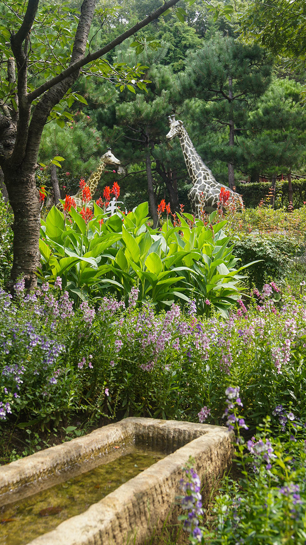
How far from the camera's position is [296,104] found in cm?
1523

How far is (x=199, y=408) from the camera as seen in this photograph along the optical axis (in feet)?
7.96

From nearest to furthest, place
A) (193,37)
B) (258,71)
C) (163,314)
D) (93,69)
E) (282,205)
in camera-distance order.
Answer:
(163,314) → (93,69) → (258,71) → (282,205) → (193,37)

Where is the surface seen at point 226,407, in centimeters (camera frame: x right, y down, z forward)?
(43, 79, 234)

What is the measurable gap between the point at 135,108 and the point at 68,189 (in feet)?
15.4

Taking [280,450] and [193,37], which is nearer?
[280,450]

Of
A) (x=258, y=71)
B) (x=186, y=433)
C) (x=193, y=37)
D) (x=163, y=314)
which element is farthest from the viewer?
(x=193, y=37)

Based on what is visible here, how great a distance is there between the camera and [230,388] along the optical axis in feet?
4.39

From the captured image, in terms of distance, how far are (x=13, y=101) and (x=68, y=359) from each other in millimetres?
2520

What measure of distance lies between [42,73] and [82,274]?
2246 millimetres

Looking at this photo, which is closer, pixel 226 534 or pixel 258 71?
pixel 226 534

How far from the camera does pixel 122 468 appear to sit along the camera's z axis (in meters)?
1.88

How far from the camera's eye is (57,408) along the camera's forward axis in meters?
2.11

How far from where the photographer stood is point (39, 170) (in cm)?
1404

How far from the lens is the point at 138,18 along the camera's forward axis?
3142 cm

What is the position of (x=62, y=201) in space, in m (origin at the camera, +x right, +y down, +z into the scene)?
(-0.96, -0.75, 4.25)

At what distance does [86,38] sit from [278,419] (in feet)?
11.0

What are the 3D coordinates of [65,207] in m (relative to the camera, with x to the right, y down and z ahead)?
(-0.85, -0.63, 3.88)

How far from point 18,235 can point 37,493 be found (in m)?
2.02

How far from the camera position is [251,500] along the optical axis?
1262mm

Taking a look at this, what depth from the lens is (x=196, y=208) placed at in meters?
11.5

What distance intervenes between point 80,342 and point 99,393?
342mm

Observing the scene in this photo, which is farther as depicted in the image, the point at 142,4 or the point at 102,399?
the point at 142,4
